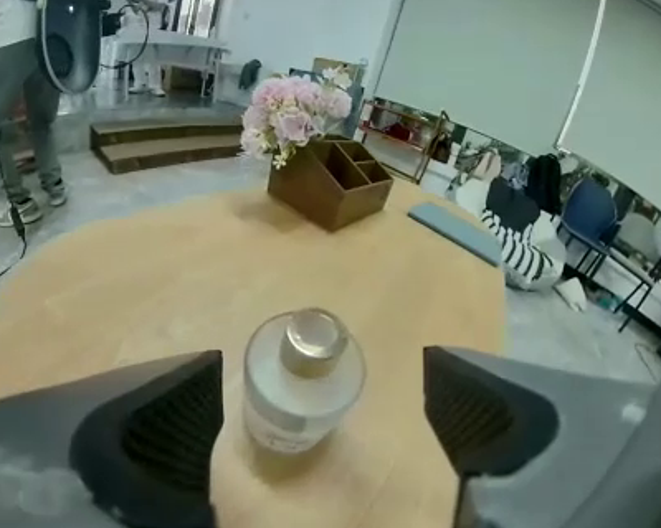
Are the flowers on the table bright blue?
No, they're pale pink.
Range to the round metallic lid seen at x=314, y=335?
Looks like 109 mm.
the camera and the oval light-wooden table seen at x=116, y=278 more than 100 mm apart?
yes
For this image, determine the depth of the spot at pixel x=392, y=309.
I'd say 290 mm.
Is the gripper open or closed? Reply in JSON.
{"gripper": "open"}
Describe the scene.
A light wooden table holds a frosted bottle with a shiny cap, a brown compartment organizer, some flowers and a flat blue-grey item. Behind it is a room with a grey floor, wooden steps, chairs and large pale blinds. A person's legs are visible at the left.
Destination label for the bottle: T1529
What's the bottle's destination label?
The bottle's destination label is T1529.
